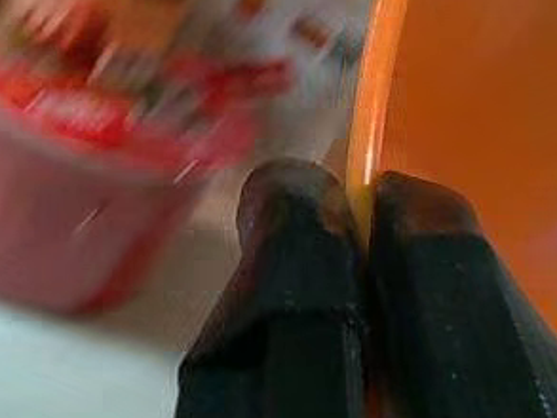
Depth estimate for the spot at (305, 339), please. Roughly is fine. 6 cm.
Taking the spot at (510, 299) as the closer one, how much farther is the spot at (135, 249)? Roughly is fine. 23 cm.
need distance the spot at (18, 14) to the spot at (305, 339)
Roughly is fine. 26 cm.
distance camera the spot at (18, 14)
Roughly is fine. 29 cm.
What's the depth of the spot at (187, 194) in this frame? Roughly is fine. 29 cm.
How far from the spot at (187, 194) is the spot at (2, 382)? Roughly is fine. 9 cm.
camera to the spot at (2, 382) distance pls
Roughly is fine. 27 cm.
